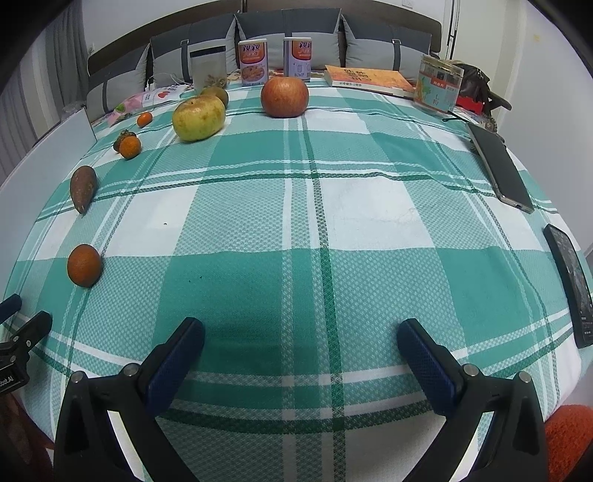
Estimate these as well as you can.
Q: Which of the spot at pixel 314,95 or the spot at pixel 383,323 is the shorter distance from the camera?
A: the spot at pixel 383,323
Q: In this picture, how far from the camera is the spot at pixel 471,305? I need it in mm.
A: ~113 mm
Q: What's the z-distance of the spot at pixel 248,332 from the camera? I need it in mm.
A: ~107 mm
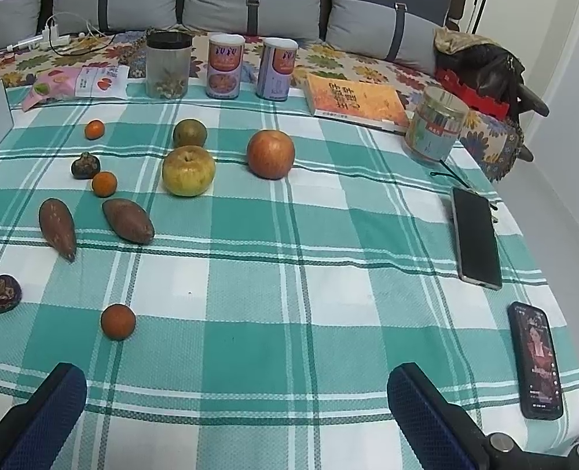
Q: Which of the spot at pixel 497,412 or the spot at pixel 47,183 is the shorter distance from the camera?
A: the spot at pixel 497,412
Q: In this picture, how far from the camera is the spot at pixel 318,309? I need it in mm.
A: ~355 mm
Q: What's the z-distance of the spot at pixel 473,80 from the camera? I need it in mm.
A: ~1202 mm
